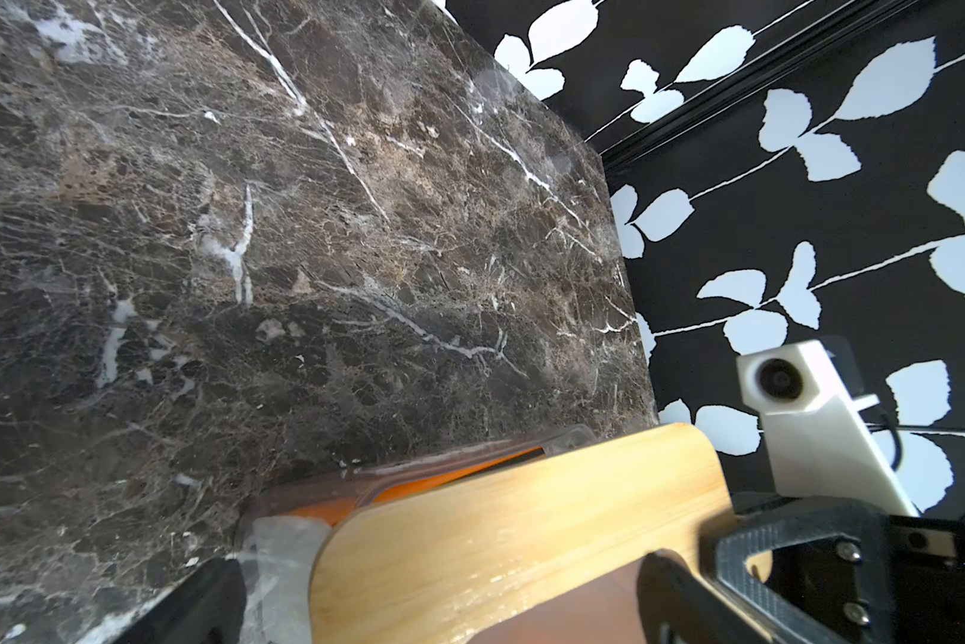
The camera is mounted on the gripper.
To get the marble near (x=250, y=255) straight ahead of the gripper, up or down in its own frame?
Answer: It's up.
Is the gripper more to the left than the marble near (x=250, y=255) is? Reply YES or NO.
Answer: NO
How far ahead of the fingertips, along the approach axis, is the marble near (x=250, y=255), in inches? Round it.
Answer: It's 7 inches.
